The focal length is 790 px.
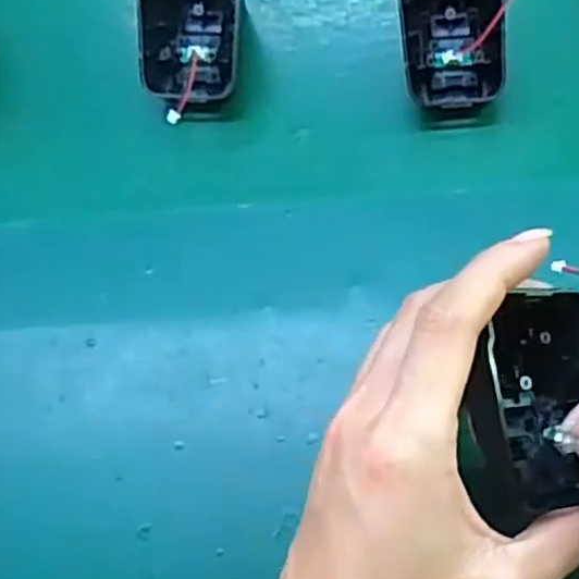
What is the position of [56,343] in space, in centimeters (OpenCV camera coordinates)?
(-9.5, 2.5, 34.9)

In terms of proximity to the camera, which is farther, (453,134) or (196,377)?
(453,134)

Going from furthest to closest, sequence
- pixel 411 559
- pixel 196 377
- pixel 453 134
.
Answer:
pixel 453 134
pixel 196 377
pixel 411 559

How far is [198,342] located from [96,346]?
0.140 ft

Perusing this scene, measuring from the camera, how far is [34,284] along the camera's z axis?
0.365 m

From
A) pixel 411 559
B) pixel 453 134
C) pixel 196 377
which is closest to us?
pixel 411 559

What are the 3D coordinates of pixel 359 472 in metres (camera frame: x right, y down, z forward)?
(0.020, 0.052, 0.220)

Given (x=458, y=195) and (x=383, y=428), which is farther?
(x=458, y=195)

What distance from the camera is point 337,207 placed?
0.358 m

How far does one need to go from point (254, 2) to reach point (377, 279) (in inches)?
6.31

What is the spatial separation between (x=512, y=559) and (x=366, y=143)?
0.210 m

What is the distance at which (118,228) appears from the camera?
0.372 m

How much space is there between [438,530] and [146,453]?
0.148 metres

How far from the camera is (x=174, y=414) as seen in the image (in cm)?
32.7

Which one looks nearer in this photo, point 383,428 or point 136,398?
point 383,428

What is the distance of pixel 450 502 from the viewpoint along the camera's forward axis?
0.214 m

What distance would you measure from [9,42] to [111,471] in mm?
660

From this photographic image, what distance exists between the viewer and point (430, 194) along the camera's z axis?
358mm

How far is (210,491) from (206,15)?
21.9 cm

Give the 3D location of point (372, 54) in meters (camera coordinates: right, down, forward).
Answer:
(0.041, -0.106, 0.387)

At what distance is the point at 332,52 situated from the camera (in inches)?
15.42

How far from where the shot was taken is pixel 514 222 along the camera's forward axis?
343 mm

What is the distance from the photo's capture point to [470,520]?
220 millimetres
